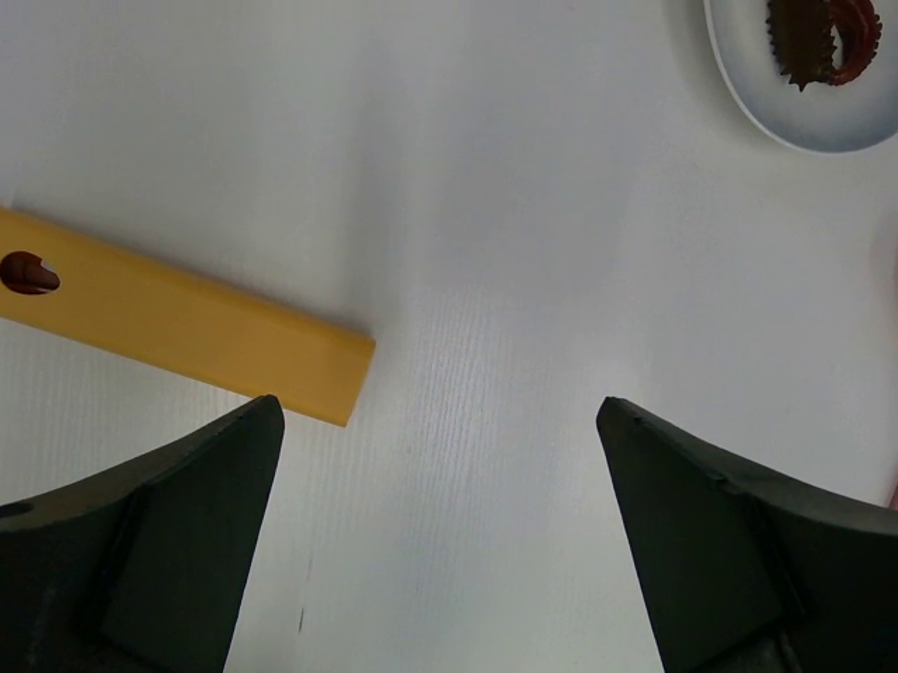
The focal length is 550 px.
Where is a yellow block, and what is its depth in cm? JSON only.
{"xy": [135, 307], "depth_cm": 27.5}
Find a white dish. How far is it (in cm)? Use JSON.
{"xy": [824, 119], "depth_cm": 34.3}
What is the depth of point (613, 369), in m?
0.35
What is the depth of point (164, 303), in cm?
27.7
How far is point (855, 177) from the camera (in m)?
0.37
